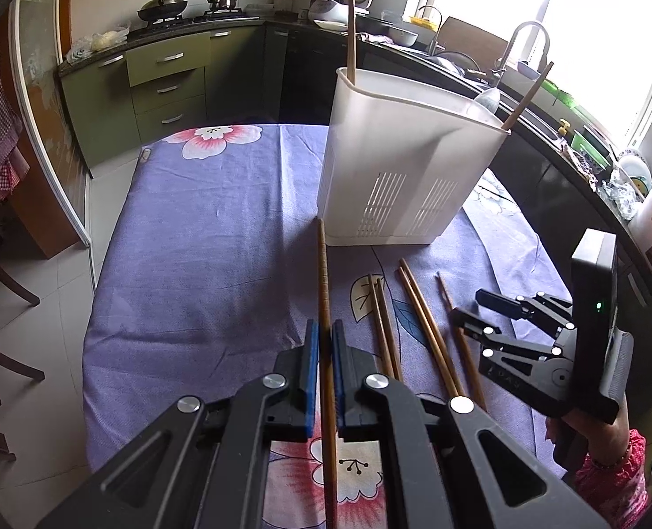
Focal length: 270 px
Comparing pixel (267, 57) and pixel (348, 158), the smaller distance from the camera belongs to pixel (348, 158).
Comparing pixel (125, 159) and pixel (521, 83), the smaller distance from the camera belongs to pixel (521, 83).
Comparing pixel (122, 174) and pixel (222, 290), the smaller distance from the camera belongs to pixel (222, 290).
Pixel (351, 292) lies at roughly twenty-four centimetres from the camera.
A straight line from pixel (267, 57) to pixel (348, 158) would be one hundred seventy-two centimetres long.
